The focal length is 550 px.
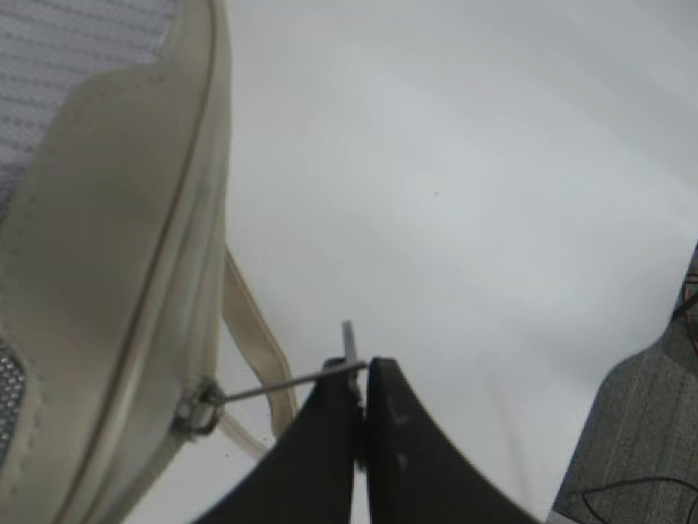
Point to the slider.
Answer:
(198, 405)

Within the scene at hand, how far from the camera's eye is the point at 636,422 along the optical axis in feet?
3.600

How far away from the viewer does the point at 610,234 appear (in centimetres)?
33.9

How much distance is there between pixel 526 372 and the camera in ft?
0.956

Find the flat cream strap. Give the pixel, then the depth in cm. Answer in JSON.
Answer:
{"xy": [255, 332], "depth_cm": 25.5}

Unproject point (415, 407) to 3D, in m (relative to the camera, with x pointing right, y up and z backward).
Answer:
(0.011, -0.025, -0.095)

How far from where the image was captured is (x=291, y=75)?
0.303 m

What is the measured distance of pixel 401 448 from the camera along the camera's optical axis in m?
0.083

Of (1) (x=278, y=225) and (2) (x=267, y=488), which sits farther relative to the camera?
(1) (x=278, y=225)

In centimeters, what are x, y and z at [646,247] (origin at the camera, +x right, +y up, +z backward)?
(18.2, 0.9, -34.4)

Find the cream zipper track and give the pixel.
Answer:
[173,234]

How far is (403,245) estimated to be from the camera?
29.2cm

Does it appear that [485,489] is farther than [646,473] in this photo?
No

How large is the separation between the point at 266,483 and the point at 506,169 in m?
0.289

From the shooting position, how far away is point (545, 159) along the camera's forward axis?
0.341m

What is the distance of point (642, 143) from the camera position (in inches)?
14.60

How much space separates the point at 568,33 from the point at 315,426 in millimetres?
380

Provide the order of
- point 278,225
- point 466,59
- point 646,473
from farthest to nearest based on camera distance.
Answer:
point 646,473 > point 466,59 > point 278,225

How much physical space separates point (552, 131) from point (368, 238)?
0.151 metres

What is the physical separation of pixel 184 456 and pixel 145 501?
0.83 inches
